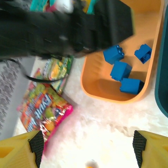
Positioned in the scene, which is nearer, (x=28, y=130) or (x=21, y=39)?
(x=21, y=39)

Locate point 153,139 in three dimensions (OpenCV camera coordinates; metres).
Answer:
(0.038, 0.031, 0.074)

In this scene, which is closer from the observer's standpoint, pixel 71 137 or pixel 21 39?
pixel 21 39

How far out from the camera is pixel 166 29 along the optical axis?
23.9 cm

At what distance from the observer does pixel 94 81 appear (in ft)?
1.229

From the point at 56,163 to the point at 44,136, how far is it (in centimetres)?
9.0

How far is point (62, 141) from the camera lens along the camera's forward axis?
16.84 inches

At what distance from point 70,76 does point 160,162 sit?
16.58 inches

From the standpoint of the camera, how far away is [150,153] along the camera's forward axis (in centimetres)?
6.9

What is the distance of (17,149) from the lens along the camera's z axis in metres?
0.066

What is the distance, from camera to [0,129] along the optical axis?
63.9 centimetres

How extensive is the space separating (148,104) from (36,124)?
13.85 inches

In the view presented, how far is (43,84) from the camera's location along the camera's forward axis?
0.482 meters

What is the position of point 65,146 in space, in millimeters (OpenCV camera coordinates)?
(-58, 191, 415)

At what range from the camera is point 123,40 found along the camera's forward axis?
171 millimetres

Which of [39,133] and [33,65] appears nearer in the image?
[39,133]

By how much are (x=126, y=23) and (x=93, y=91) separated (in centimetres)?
20.2
